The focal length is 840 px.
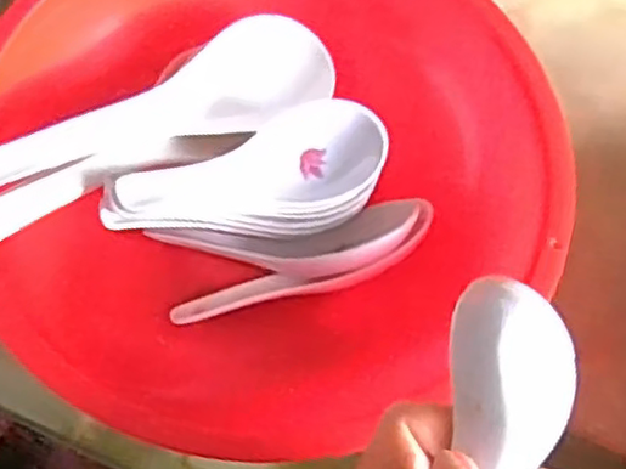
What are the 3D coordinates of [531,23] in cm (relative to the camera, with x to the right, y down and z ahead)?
(12.3, -11.9, 47.8)

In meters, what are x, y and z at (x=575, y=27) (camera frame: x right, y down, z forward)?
(0.147, -0.117, 0.481)

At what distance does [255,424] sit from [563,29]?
291 mm

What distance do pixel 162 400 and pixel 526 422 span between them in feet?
0.456

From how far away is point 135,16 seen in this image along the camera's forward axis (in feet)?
1.277

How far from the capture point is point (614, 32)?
482mm

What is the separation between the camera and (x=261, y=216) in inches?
14.99

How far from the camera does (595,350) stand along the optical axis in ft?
1.347

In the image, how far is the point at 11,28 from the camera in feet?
1.165

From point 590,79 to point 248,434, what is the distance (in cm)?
27.9

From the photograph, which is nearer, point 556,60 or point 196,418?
point 196,418

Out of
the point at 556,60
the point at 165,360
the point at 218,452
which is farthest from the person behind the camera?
the point at 556,60

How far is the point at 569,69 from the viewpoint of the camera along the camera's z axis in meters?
0.469

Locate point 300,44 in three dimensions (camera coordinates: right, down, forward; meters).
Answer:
(-0.006, -0.091, 0.401)

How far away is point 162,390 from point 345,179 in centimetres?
12.6

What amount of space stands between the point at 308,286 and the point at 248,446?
96 mm

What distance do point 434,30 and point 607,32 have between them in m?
0.145

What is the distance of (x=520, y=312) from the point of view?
0.270 metres

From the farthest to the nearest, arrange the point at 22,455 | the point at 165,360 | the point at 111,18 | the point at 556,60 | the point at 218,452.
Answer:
1. the point at 22,455
2. the point at 556,60
3. the point at 111,18
4. the point at 165,360
5. the point at 218,452

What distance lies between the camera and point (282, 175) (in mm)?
383

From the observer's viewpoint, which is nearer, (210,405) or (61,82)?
(210,405)

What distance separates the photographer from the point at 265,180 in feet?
1.246
